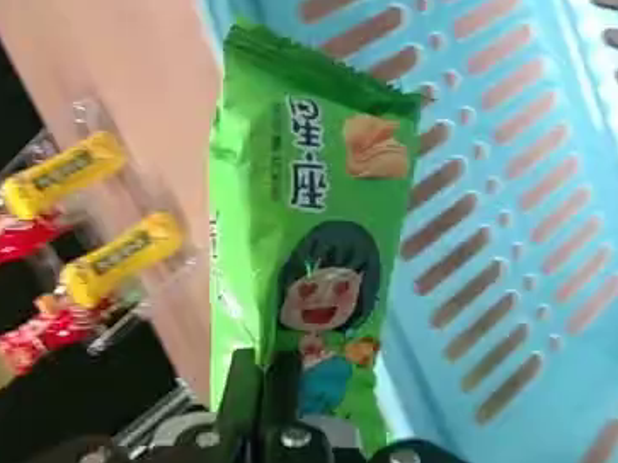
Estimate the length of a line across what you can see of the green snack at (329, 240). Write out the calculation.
Physical span ≈ 4.2 cm
Opposite edges: (212, 228), (395, 247)
Span in pixels = √((395 − 212)² + (247 − 228)²) = 184 px
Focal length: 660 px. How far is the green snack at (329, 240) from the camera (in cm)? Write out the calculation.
Depth = focal length × physical span ÷ span in pixels = 660 × 4.2 ÷ 184 = 15.1 cm
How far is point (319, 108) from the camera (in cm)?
14.6
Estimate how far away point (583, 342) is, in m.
0.349
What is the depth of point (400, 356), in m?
0.296
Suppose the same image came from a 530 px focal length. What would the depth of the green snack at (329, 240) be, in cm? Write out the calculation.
Depth = focal length × physical span ÷ span in pixels = 530 × 4.2 ÷ 184 = 12.1 cm
